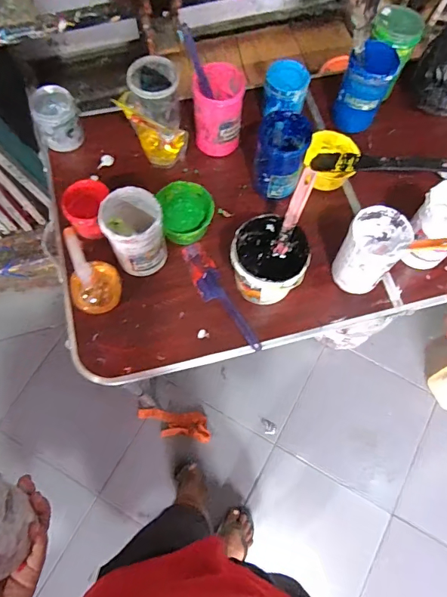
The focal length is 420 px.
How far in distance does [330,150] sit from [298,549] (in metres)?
1.130

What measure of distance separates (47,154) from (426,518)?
1.430 m

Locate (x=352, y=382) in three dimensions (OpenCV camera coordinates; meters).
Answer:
(0.435, 0.283, 1.419)

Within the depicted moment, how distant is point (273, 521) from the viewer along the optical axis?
4.205ft

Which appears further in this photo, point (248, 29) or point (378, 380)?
point (248, 29)

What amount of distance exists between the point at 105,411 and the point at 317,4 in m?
1.796

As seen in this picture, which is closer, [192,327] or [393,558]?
[192,327]

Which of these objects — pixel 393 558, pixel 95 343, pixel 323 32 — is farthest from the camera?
pixel 323 32

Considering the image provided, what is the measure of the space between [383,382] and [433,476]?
0.313m

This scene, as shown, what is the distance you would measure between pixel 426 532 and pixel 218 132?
126.8cm

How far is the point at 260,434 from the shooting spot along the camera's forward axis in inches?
52.97

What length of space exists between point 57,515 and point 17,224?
0.926m

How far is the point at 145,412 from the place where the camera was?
1374mm

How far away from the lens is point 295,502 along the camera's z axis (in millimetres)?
1311

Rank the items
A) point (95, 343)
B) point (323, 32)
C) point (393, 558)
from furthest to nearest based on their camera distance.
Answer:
point (323, 32) > point (393, 558) > point (95, 343)

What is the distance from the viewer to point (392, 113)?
3.267ft

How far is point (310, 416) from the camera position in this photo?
1.386 metres

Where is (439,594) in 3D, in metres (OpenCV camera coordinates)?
(0.613, 0.841, 1.203)

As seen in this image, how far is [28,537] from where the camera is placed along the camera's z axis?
1.257 feet

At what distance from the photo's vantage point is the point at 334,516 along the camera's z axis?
51.53 inches

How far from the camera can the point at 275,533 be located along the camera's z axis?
127.1 cm

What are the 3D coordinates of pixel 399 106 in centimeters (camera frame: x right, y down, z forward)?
(40.7, -44.3, 97.5)

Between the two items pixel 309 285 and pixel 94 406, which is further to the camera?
pixel 94 406
